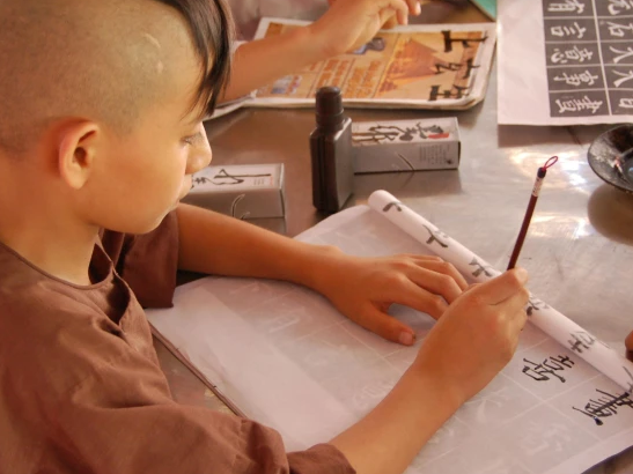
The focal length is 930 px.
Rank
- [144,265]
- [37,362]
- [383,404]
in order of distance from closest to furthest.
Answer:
[37,362]
[383,404]
[144,265]

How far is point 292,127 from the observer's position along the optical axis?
109cm

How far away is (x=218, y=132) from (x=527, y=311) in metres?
0.46

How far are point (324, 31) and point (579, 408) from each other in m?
0.61

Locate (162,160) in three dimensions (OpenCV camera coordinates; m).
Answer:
(-0.11, -0.05, 0.65)

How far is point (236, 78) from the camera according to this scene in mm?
1109

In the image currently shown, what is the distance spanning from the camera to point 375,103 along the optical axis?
42.7 inches

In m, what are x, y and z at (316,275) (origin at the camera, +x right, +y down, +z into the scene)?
(0.00, 0.04, 0.84)

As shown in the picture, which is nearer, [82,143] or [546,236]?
[82,143]

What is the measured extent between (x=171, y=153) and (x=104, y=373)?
16 centimetres

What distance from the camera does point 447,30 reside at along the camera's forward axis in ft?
4.03

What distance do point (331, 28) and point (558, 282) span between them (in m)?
0.48

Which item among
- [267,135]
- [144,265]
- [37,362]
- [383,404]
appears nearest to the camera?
[37,362]

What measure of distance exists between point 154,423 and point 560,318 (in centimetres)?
36

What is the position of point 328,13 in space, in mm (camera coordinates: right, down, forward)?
(14, -281, 1171)

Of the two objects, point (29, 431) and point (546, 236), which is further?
point (546, 236)

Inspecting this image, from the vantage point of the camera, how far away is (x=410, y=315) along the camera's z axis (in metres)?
0.82

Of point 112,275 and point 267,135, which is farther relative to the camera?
point 267,135

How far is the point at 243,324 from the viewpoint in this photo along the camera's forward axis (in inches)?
31.9

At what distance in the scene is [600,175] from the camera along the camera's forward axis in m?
0.93

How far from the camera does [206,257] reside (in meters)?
0.88

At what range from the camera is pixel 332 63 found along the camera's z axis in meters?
1.19

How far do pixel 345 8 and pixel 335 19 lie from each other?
0.06ft
